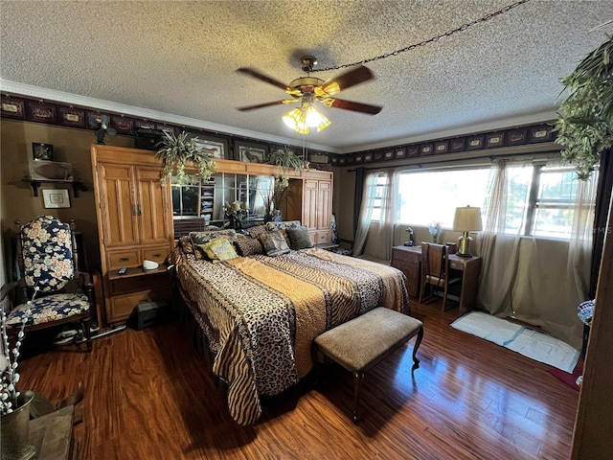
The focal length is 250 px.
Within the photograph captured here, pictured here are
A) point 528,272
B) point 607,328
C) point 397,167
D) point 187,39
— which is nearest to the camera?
point 607,328

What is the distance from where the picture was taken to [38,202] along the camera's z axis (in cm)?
268

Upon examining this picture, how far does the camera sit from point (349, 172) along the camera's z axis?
17.8 ft

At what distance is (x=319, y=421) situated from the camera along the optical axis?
1.70m

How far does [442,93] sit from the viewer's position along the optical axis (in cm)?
245

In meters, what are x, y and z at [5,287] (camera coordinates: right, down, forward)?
(-2.59, 0.50, 2.13)

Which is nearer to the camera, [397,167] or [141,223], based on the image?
[141,223]

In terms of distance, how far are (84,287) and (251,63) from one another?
2635mm

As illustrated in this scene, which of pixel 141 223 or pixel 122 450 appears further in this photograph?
pixel 141 223

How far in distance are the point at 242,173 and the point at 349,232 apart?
110 inches

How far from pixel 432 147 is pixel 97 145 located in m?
4.44

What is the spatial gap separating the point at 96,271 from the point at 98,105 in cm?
190

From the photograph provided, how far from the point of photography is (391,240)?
463cm

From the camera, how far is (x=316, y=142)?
4.85 m

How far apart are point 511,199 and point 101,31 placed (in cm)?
446

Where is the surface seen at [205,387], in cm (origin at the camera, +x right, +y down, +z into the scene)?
(-81, 126, 198)

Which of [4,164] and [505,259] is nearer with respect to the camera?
[4,164]

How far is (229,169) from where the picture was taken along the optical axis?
352 cm

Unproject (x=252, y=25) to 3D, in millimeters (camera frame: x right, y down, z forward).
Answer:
(-336, -1269, 1538)

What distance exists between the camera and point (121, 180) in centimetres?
276

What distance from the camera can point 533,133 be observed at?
3012 millimetres

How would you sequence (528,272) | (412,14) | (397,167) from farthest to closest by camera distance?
(397,167)
(528,272)
(412,14)

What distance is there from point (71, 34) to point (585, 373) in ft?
10.3
